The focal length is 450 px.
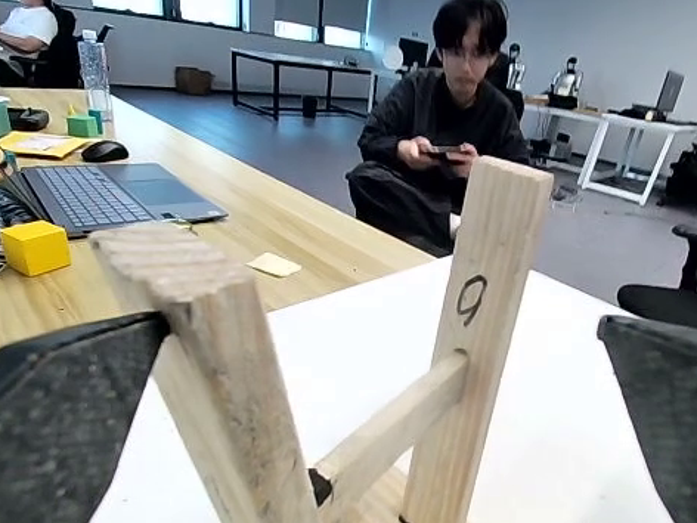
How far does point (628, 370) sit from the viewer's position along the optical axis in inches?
3.24

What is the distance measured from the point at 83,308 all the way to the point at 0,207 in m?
0.253

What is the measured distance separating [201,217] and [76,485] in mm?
690

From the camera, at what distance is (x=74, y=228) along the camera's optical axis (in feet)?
2.075

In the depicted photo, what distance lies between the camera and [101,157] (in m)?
0.922

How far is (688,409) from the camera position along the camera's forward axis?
6.4 cm

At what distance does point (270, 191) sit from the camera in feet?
2.949

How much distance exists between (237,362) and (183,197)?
740mm

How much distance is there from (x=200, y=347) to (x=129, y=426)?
26mm

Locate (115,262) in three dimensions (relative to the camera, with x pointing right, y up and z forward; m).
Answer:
(-0.054, 0.000, 0.108)

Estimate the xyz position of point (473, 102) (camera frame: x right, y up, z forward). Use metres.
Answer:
(0.334, 0.423, 1.198)

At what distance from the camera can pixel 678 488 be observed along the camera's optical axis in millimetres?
65

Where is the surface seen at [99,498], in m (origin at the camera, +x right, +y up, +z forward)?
(-0.038, -0.036, 0.069)

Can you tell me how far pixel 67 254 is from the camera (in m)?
0.562

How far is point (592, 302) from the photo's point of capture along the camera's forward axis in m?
0.613

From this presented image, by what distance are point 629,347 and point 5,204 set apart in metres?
0.764

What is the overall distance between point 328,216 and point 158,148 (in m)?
0.526

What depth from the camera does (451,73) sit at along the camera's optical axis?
115.4 cm
